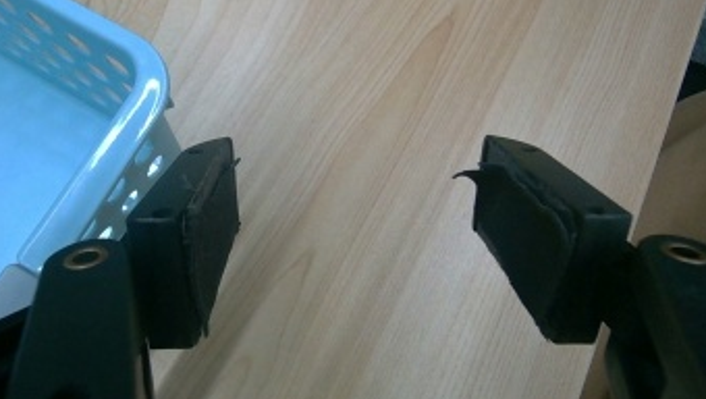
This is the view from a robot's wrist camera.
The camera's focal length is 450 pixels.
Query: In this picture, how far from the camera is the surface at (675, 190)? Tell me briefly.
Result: 234mm.
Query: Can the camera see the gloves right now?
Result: no
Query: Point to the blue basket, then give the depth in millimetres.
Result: (144, 100), 117mm
